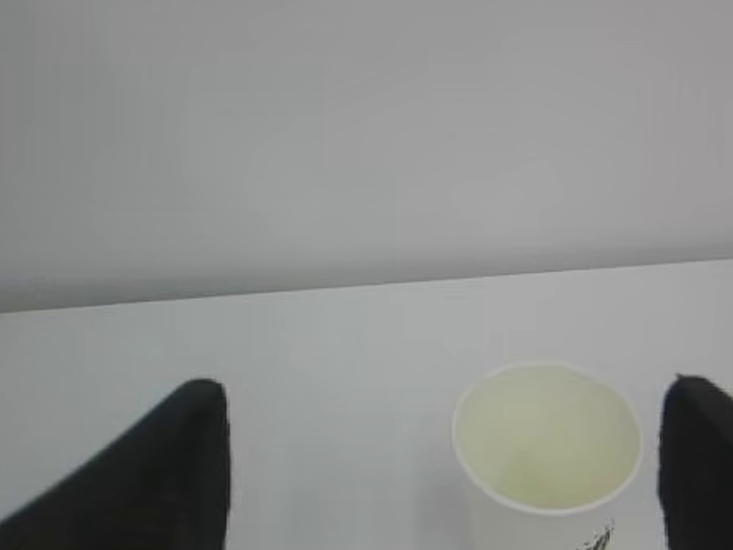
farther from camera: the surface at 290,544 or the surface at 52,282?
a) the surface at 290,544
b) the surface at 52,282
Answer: b
